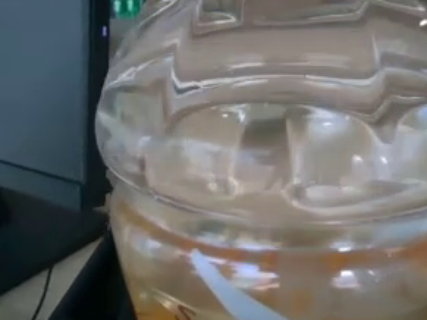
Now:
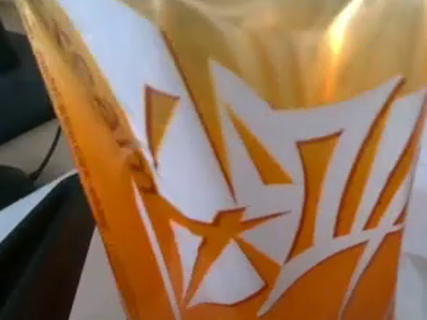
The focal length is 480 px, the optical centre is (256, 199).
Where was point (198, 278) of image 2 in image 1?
out of view
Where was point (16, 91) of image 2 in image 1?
[7, 248]
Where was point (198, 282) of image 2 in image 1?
out of view
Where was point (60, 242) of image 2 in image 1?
on the gripper
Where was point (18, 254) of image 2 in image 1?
on the gripper
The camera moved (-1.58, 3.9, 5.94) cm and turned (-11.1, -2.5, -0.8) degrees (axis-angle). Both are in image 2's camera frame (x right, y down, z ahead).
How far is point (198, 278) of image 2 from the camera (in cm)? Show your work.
In image 1: out of view, so can't triangulate
Depth by eye ≈ 6.8 cm
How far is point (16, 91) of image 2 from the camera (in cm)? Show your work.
In image 1: (7, 248)
Lens distortion: small
Corrected for the turn = (7, 248) rotated by (11.1, 2.5, 0.8) degrees = (33, 151)
Parallax in y = 151 - 91 = 60 px
Pixels from centre = 151 - 199 = -48 px
Depth = (focal length * move down - pixels from centre * move ahead) / parallax = (480 * 3.9 - (-48) * 5.94) / 60 = (1872 - (-285.12)) / 60 = 2157.12 / 60 = 36.0 cm
